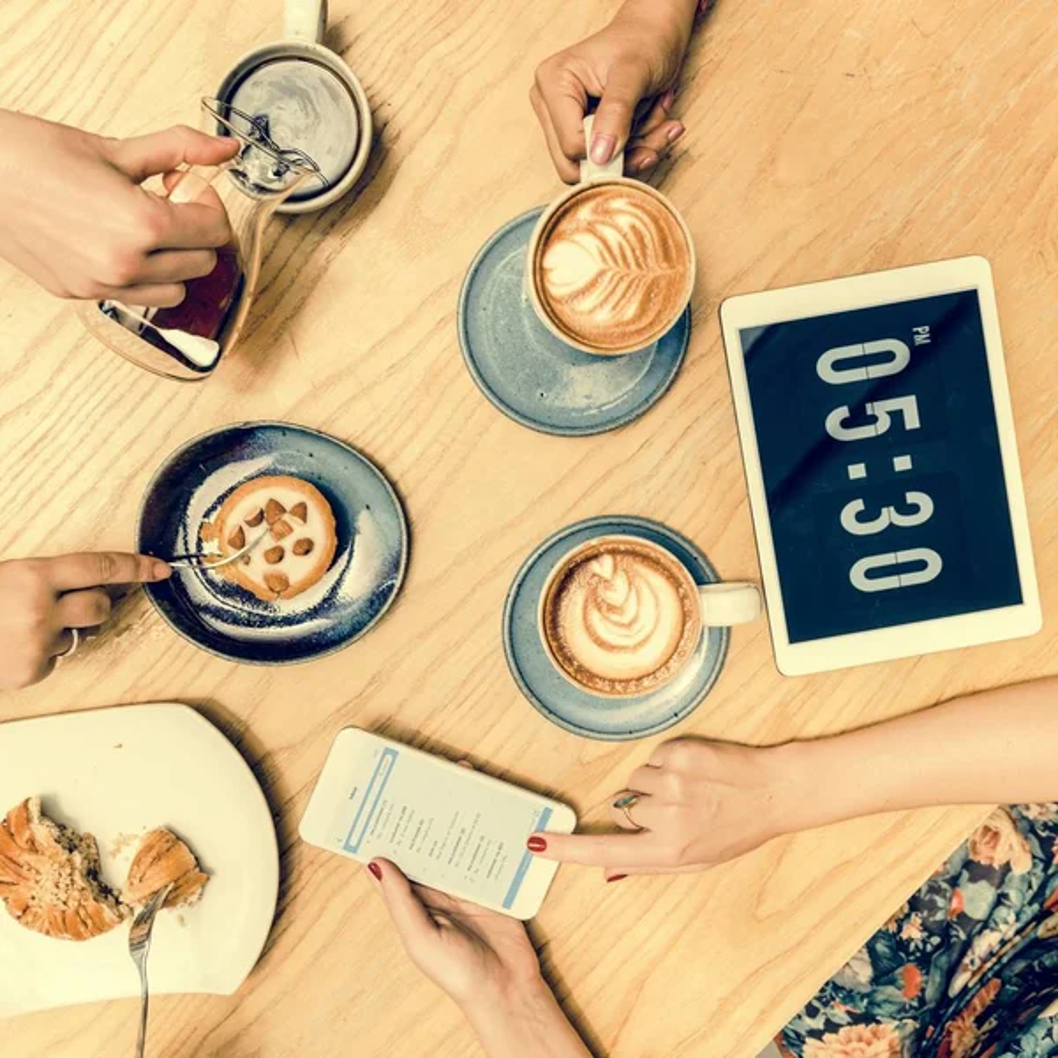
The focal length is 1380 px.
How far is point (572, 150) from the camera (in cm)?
71.4
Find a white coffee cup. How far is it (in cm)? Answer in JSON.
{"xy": [568, 196], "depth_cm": 69.8}
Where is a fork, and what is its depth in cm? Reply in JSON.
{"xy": [207, 556], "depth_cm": 74.9}
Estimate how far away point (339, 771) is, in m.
0.758
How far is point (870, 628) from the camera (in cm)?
76.3
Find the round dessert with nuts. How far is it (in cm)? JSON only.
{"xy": [283, 536], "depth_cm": 74.1}
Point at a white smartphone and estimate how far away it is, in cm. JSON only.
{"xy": [434, 820], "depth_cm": 76.7}
